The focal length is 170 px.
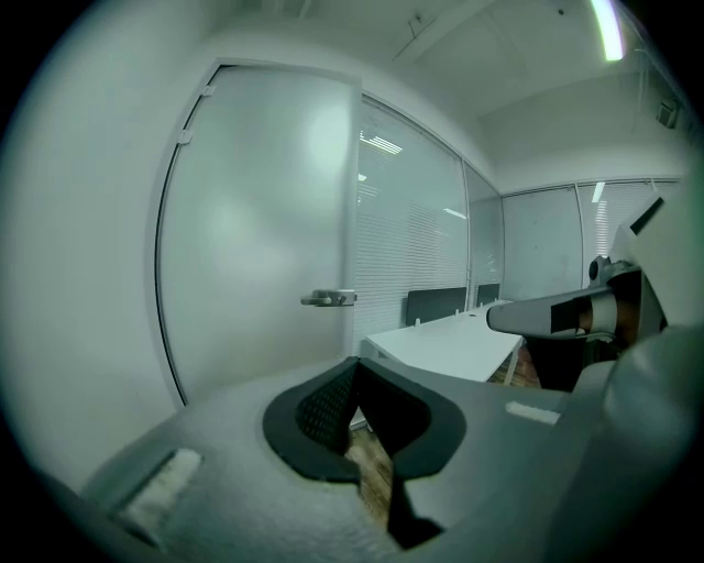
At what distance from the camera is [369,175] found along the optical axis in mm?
841

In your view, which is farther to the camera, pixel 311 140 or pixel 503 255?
pixel 503 255

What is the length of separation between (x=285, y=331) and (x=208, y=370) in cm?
41.2

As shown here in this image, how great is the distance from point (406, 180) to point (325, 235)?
679 millimetres

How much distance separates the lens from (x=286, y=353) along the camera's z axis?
2.365 ft

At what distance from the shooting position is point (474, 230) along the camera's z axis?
1398 mm

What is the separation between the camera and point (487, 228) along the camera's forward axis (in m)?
1.56

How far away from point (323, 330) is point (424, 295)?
67.0 cm

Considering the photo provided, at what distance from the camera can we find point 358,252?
0.85 metres

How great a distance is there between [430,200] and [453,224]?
33.2 centimetres

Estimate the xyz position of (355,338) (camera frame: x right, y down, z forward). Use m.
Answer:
(0.012, 0.330, 0.895)

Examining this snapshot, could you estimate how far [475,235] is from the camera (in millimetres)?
1411

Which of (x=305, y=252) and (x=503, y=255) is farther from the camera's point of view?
(x=503, y=255)

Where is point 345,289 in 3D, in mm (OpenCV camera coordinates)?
(-38, 53, 817)

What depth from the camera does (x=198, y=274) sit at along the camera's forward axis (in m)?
0.52

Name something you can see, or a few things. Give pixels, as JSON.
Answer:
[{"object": "handle", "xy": [327, 299]}]

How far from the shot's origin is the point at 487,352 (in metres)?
0.62

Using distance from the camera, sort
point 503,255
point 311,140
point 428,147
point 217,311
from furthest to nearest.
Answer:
point 503,255, point 428,147, point 311,140, point 217,311
